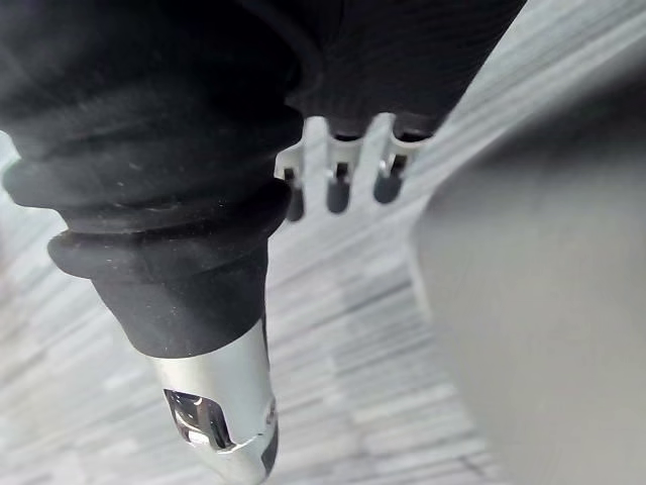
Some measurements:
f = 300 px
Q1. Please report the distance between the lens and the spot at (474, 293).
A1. approx. 27.7 centimetres

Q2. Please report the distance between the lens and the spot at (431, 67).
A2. approx. 7.8 centimetres

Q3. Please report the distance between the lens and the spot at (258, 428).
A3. approx. 8.6 centimetres

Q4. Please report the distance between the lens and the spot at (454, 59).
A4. approx. 7.6 centimetres

